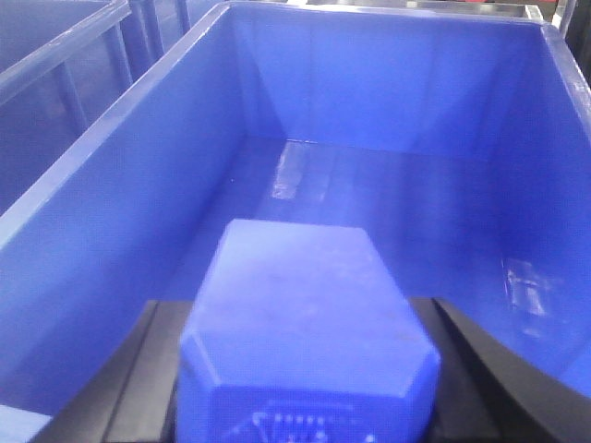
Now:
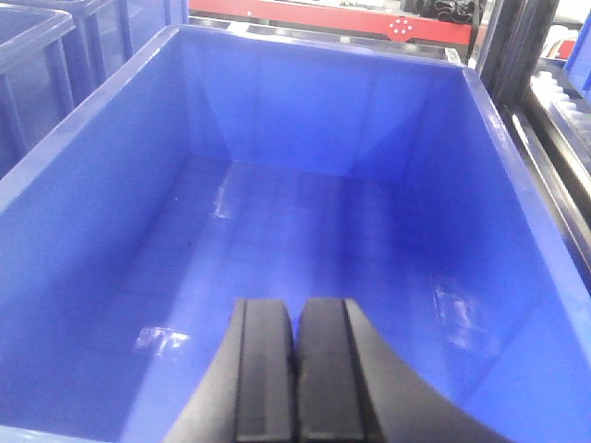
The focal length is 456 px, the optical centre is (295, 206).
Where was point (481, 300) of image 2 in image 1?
[558, 288]
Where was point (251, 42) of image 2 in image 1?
[304, 14]
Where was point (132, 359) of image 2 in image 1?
hidden
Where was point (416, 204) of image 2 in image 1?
[487, 180]
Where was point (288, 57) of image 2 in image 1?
[343, 27]
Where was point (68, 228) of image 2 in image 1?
[120, 211]
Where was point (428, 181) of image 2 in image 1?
[502, 155]
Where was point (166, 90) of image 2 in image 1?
[218, 70]
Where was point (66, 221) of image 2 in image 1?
[118, 205]
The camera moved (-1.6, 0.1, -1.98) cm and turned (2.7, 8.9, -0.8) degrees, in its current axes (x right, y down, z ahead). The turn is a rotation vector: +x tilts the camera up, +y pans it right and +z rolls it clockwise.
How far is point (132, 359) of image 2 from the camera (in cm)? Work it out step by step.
Match in image 1: hidden, so can't triangulate
Estimated depth ≈ 37.6 cm
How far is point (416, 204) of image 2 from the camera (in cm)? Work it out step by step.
Match in image 1: (487, 180)
Lens distortion: small
With the camera's turn undone = (487, 180) rotated by (-2.7, -8.9, 0.8) degrees = (408, 204)
Parallax in x = 408 − 416 = -8 px, too small to triangulate
Estimated depth ≈ 57.6 cm
